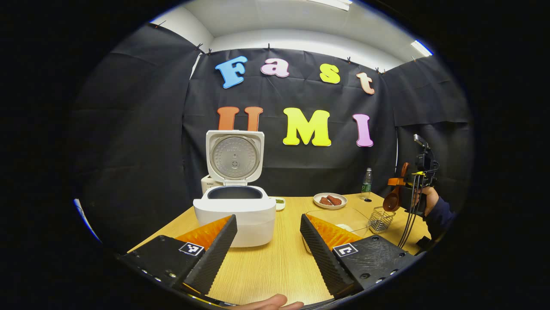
How far are the spot at pixel (x=205, y=206) and the spot at pixel (x=234, y=211) from each other? I need it in millimetres. Leave out the unit.
71
What's the distance from my viewpoint to the spot at pixel (x=185, y=145)? I need it in millimetres. Leave out the unit.
768
i need the depth for the spot at pixel (x=234, y=211)
I need it in millimetres. Leave out the unit.
266
Find the distance between the spot at pixel (x=223, y=178) and the camera. I need it in millimetres. Leave out the unit.
512
Estimate depth: the spot at pixel (x=324, y=126). I need it in millimetres. Leave out the unit.
851
Tell me which of the spot at pixel (x=227, y=175) and the spot at pixel (x=179, y=92) is more distant from the lens.
spot at pixel (x=179, y=92)
